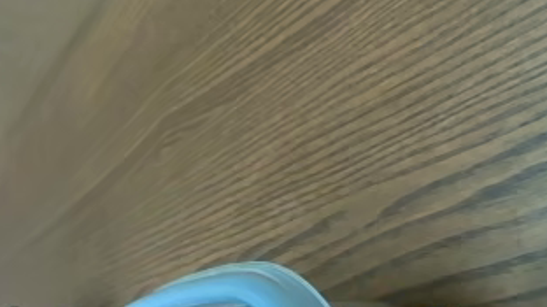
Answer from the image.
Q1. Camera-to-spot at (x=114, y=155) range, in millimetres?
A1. As far as I can tell, the spot at (x=114, y=155) is 455 mm from the camera.

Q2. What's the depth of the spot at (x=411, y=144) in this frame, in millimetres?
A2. The spot at (x=411, y=144) lies at roughly 206 mm from the camera.

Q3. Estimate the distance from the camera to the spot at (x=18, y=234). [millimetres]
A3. Relative to the camera, the spot at (x=18, y=234) sits at a depth of 684 mm.

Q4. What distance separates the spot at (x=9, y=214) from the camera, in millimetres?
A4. The depth of the spot at (x=9, y=214) is 724 mm.

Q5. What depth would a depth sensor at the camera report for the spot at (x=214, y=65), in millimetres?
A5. Seen from the camera, the spot at (x=214, y=65) lies at a depth of 333 mm.

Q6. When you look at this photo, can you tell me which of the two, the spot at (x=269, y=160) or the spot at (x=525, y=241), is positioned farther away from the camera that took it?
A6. Of the spot at (x=269, y=160) and the spot at (x=525, y=241), the camera is farther from the spot at (x=269, y=160).

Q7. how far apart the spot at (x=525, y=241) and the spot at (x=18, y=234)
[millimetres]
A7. The real-world distance between the spot at (x=525, y=241) and the spot at (x=18, y=234) is approximately 635 mm.

